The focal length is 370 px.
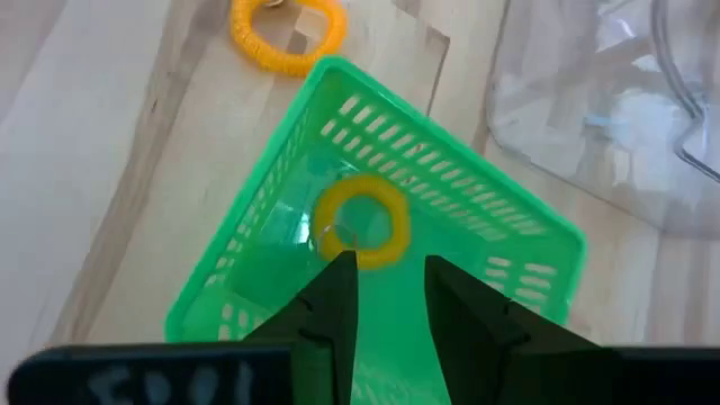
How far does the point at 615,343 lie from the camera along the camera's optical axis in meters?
0.259

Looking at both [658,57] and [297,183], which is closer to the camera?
[297,183]

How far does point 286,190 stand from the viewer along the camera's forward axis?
178 millimetres

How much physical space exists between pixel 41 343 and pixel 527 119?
280 mm

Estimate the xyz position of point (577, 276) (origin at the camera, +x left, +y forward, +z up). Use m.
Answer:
(-0.103, 0.173, -0.033)

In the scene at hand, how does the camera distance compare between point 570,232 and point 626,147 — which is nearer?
point 570,232

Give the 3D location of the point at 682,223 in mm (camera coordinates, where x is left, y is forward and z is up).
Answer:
(-269, 303, -14)

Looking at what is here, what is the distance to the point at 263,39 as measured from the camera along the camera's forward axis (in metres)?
0.177

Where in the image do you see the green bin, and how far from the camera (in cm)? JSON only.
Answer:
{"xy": [371, 214], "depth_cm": 18.7}

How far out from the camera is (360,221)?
0.185 meters

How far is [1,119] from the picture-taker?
0.457 feet

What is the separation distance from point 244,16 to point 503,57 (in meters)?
0.167

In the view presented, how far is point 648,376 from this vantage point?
0.121 feet

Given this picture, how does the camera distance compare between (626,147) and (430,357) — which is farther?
(626,147)

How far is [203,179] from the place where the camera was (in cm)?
16.4

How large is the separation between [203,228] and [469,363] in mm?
131

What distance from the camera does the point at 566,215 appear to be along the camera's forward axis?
0.251 meters

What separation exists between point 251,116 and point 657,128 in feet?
1.074
